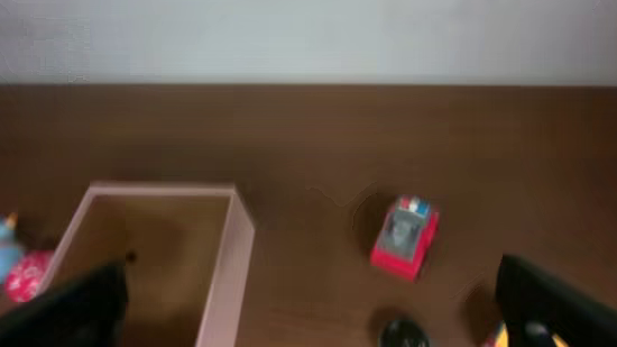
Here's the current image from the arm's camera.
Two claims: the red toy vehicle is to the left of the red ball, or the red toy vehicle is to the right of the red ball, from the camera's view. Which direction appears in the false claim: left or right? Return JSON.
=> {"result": "left"}
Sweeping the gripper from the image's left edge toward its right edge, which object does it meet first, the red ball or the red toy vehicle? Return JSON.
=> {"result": "the red ball"}
